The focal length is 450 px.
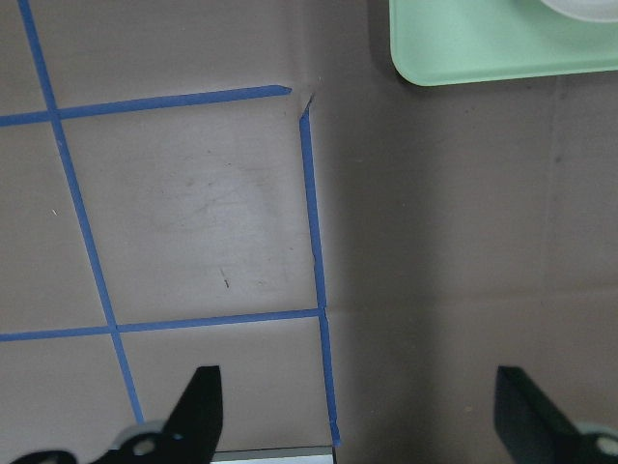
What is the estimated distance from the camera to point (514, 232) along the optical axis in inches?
18.45

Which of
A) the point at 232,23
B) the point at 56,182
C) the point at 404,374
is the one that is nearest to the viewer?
the point at 232,23

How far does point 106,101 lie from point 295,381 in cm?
36.7

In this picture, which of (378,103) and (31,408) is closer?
(378,103)

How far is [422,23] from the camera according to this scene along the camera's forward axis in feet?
1.322

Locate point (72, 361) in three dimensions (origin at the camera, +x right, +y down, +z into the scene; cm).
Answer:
(-28.3, 15.3, 52.5)

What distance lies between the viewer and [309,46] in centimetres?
41.3

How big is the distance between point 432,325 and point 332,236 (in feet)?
0.511

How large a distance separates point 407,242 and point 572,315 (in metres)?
0.209

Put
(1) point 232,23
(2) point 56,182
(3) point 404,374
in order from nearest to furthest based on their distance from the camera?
1. (1) point 232,23
2. (2) point 56,182
3. (3) point 404,374

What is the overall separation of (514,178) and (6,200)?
52.2 cm

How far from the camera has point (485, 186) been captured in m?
0.453

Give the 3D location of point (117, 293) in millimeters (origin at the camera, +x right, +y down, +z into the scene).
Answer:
(-218, 69, 496)

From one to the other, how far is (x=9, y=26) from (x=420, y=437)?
0.626m

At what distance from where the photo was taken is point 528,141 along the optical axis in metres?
0.438

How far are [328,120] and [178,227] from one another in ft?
0.629

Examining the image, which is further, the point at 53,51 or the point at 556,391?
the point at 556,391

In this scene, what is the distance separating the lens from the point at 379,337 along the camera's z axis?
51.1 cm

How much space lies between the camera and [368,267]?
483mm

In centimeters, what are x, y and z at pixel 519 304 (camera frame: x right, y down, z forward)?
(22.8, 8.2, 49.5)

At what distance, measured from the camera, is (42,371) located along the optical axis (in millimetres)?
531

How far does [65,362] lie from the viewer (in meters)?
0.526

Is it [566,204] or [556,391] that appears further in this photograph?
[556,391]
